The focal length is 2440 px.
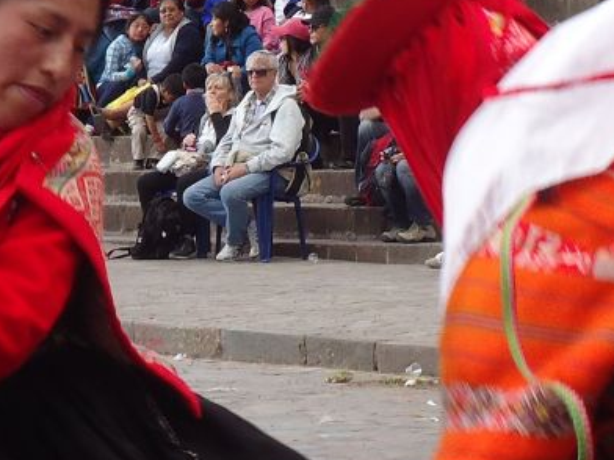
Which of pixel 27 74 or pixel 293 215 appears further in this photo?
pixel 293 215

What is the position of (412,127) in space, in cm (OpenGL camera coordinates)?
(12, 12, -286)

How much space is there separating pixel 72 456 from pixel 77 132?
48 cm

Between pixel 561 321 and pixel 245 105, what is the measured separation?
15.6 m

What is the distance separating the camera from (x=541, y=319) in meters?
2.58

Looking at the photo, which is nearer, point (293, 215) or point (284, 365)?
point (284, 365)

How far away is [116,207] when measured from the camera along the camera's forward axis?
803 inches

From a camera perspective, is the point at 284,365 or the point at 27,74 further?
the point at 284,365

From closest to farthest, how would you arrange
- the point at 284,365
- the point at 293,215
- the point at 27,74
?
the point at 27,74, the point at 284,365, the point at 293,215

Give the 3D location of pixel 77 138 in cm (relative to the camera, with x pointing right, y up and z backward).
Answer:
(-33, 13, -356)

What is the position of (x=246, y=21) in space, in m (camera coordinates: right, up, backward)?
(-0.49, 1.69, -19.91)

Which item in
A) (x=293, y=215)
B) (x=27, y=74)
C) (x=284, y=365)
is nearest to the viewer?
(x=27, y=74)

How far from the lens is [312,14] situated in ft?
62.2

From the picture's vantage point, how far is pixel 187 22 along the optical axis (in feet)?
67.0

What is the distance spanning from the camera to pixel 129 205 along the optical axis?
66.9 ft

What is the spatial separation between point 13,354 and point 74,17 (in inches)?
20.0

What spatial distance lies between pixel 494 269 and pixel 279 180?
15413 millimetres

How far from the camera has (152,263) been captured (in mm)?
18104

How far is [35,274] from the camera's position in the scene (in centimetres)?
335

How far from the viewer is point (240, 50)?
19887mm

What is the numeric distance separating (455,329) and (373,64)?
1.14 feet

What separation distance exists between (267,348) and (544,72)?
10.4m

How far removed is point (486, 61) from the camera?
2.78 meters
